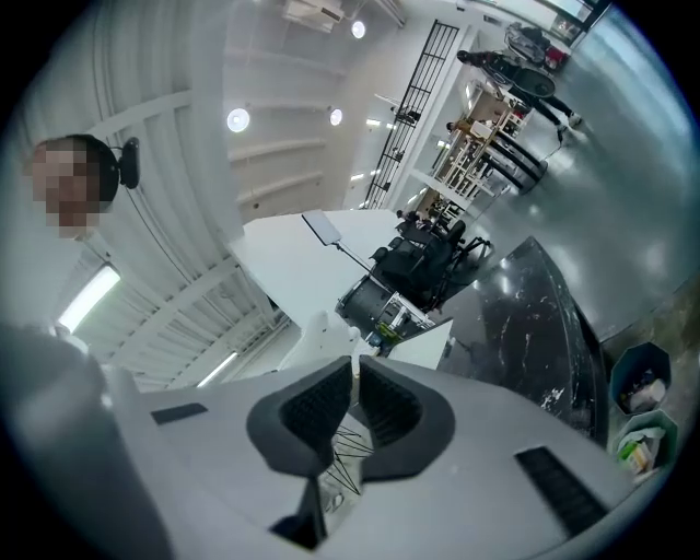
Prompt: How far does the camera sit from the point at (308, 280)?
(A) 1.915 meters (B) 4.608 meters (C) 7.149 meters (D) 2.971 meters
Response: A

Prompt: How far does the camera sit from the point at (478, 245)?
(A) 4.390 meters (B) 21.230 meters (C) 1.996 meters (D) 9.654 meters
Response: C

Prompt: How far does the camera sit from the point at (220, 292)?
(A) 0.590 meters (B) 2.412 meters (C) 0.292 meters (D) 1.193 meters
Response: B

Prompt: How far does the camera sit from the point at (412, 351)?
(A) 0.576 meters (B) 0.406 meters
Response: A

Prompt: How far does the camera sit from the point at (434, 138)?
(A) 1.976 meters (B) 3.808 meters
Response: B

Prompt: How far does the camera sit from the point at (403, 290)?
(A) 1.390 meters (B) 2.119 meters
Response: B

